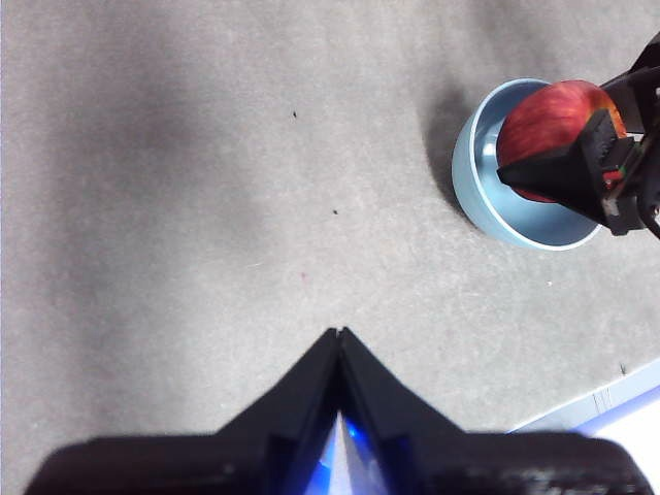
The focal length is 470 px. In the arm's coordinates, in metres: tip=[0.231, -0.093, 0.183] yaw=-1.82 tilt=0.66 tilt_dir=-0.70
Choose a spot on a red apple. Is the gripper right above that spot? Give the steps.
Red apple: pixel (549, 119)
Where the gripper would land: (248, 359)
Offset right in the image ≈ 0.160 m
Offset up in the image ≈ 0.140 m
Image right, in the arm's axes = (cos(yaw), sin(yaw)) = (cos(-1.82), sin(-1.82)) = (-0.247, -0.969)
Image up, in the arm's axes = (-sin(yaw), cos(yaw)) = (0.969, -0.247)
Move = offset right × image right + offset up × image up = 0.160 × (-0.247, -0.969) + 0.140 × (0.969, -0.247) = (0.096, -0.190) m
Target = tip + move = (0.231, -0.093) + (0.096, -0.190) = (0.327, -0.283) m
Length of the move = √(0.096² + (-0.190)²) = 0.213 m
Lined up (within 0.02 m)? 0.213 ≥ 0.02, so no
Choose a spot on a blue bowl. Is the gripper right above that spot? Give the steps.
Blue bowl: pixel (549, 224)
Where the gripper would land: (248, 359)
Offset right in the image ≈ 0.209 m
Offset up in the image ≈ 0.095 m
Image right, in the arm's axes = (cos(yaw), sin(yaw)) = (cos(-1.82), sin(-1.82)) = (-0.247, -0.969)
Image up, in the arm's axes = (-sin(yaw), cos(yaw)) = (0.969, -0.247)
Move = offset right × image right + offset up × image up = 0.209 × (-0.247, -0.969) + 0.095 × (0.969, -0.247) = (0.040, -0.226) m
Target = tip + move = (0.231, -0.093) + (0.040, -0.226) = (0.271, -0.319) m
Length of the move = √(0.040² + (-0.226)²) = 0.230 m
Lined up (within 0.02 m)? 0.230 ≥ 0.02, so no
